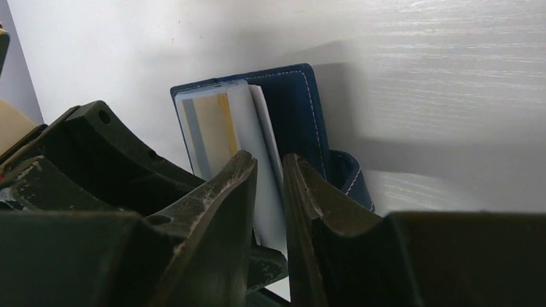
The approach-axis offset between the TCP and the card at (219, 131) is 3 cm.
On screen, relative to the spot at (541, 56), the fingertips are lower.
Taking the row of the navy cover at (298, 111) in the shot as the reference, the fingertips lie below it.
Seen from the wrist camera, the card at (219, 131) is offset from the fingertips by 3 cm left.
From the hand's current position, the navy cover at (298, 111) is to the right.
